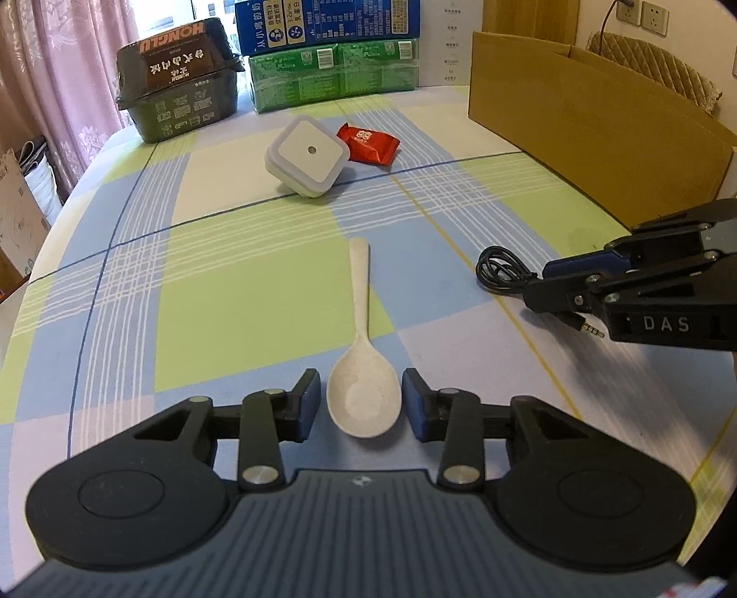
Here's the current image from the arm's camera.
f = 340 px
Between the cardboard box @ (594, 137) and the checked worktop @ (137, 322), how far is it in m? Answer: ~0.414 metres
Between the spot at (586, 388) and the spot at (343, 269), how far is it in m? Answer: ~0.171 metres
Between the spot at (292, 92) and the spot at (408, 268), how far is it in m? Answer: ~0.380 metres
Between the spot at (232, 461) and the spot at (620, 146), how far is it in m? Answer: ~0.367 metres
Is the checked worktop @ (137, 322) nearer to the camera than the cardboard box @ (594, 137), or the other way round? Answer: the checked worktop
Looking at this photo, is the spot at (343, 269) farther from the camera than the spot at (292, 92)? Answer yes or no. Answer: no
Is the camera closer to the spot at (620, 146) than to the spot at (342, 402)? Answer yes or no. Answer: no
